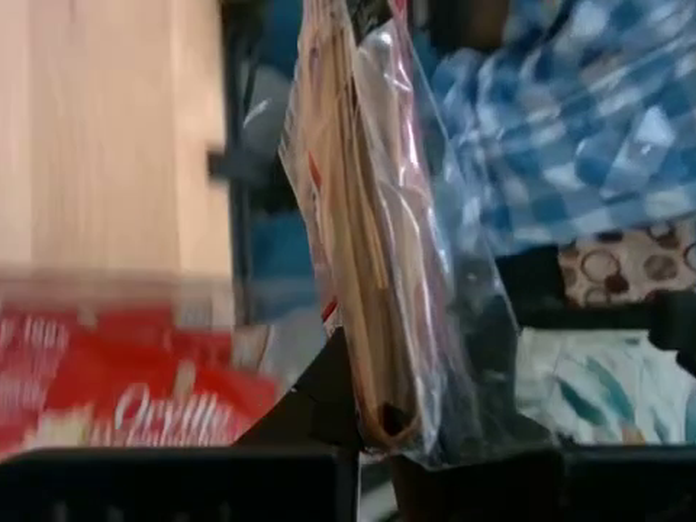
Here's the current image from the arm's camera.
i need the depth for point [500, 428]
In m, please.
Answer: 0.061 meters.
i need the depth for the blue checked shirt seen at [611, 131]
In m, please.
Answer: 0.786 meters.
i need the depth for point [664, 119]
In m, please.
Answer: 0.724 meters.
i need the depth for point [229, 325]
In m, please.
Answer: 0.356 meters.
i need the depth for point [583, 355]
In m, please.
Answer: 1.953 meters.
i need the depth for point [118, 271]
In m, please.
Answer: 0.294 meters.
Distance of point [522, 87] relative to the blue checked shirt seen at [611, 131]? In m, please.
Answer: 0.172 meters.
Does point [522, 87] or point [22, 221] sit farther from the camera?
Answer: Point [522, 87].
